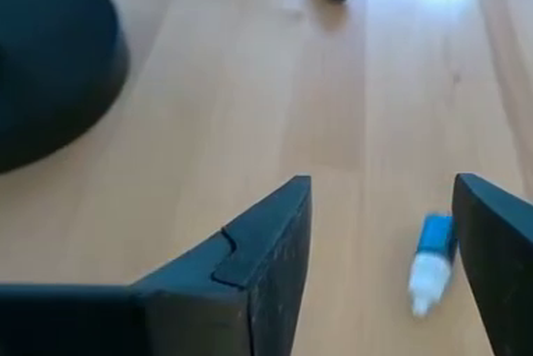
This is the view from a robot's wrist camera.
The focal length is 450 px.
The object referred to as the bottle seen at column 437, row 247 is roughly 1.9 inches long.
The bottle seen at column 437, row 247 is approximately 0.7 inches in width.
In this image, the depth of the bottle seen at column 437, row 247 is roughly 8.4 inches.
